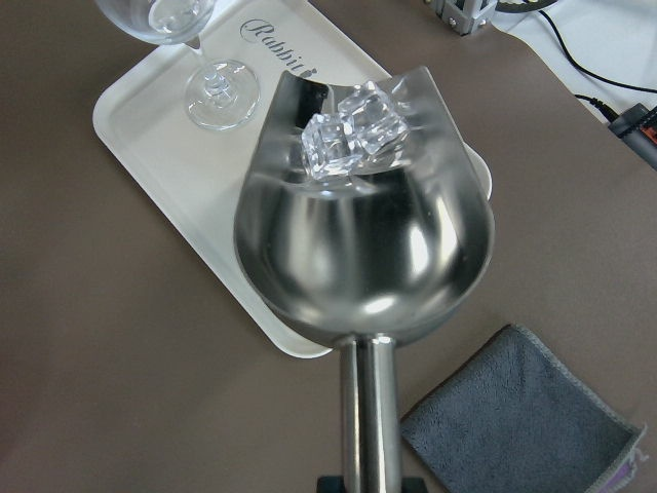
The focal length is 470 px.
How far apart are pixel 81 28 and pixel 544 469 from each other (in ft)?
1.804

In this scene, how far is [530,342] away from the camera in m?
0.342

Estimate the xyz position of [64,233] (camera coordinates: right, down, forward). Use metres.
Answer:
(-0.230, -0.010, 0.410)

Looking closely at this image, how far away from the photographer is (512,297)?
36.6cm

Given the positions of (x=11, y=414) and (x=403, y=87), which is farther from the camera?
(x=11, y=414)

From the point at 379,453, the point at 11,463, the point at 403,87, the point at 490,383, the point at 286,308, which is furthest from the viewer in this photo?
the point at 11,463

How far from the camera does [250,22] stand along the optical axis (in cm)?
44.5

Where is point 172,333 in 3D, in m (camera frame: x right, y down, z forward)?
(-0.126, 0.071, 0.382)

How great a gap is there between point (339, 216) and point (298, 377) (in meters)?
0.220

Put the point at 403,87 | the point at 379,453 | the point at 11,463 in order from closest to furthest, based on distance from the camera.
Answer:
the point at 379,453 < the point at 403,87 < the point at 11,463

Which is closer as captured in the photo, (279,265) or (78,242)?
(279,265)

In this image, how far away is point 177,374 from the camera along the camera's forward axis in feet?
1.227

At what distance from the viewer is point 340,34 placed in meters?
0.430

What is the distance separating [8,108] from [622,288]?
556mm

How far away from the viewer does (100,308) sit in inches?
15.43

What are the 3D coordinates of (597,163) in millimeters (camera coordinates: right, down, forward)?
(218, -66, 385)

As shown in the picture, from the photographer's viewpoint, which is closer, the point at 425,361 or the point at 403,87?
the point at 403,87

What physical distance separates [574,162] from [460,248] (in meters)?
0.269

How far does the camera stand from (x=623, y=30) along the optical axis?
0.520 m

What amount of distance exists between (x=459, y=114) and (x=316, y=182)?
0.254 meters

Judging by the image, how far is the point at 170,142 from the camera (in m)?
0.422

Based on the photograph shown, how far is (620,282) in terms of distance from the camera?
36.2cm

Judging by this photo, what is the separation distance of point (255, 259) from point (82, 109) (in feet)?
1.178
